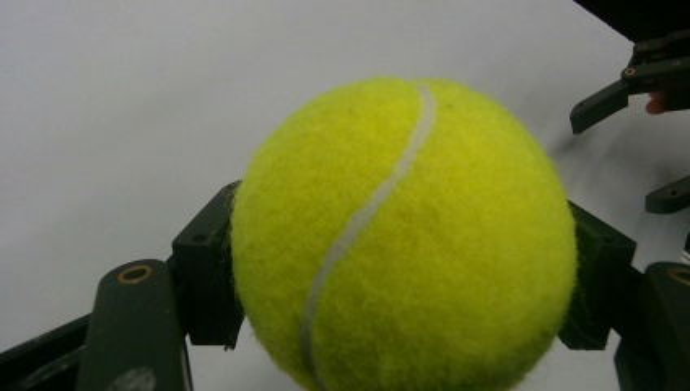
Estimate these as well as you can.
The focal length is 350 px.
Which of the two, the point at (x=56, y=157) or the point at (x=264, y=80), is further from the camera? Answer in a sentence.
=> In this photo, of the point at (x=56, y=157) and the point at (x=264, y=80), the more distant one is the point at (x=264, y=80).
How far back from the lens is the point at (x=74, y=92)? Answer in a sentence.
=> The point at (x=74, y=92) has a depth from the camera of 0.216 m.
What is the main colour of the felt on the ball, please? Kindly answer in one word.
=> Yellow
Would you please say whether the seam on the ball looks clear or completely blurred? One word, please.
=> Clear
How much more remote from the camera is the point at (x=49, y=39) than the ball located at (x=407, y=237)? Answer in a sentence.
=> The range offset of the point at (x=49, y=39) beyond the ball located at (x=407, y=237) is 0.187 m.
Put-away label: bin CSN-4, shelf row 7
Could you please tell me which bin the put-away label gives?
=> Bin CSN-4
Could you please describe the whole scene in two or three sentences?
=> A fuzzy tennis ball with a curved seam is held between the dark jaws of a gripper in the foreground. Behind it is a plain, pale surface. At the right edge, parts of another dark gripper can be seen, with a small reddish-orange thing beside it.
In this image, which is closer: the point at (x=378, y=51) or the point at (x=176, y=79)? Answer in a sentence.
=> Of the two, the point at (x=378, y=51) and the point at (x=176, y=79), the one nearest the camera is the point at (x=176, y=79).
